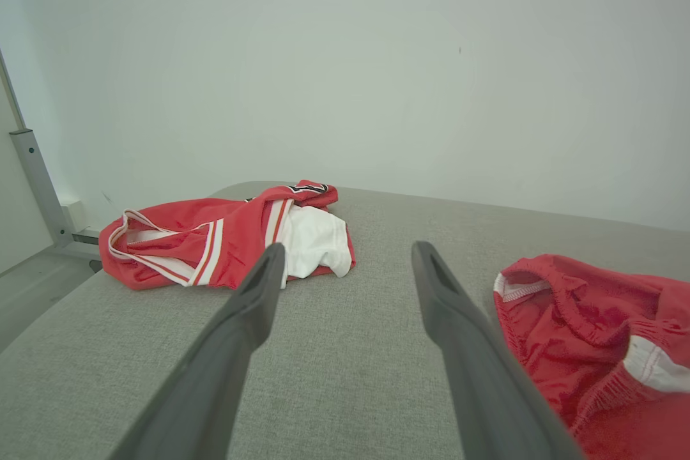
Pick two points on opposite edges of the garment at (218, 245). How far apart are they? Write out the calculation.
True size: about 25.0 cm
Edge pixels: (103, 265), (345, 225)
Apparent size = sqrt((345 - 103)^2 + (265 - 225)^2) = 245 px
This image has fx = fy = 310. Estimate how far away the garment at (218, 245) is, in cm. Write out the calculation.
Distance = focal length * true size / apparent size = 310 * 25.0 / 245 = 31.6 cm
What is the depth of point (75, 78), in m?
0.71
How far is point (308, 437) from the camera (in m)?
0.20
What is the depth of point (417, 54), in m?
0.59
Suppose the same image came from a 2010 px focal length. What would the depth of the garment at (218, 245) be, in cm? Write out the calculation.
Distance = focal length * true size / apparent size = 2010 * 25.0 / 245 = 205.1 cm
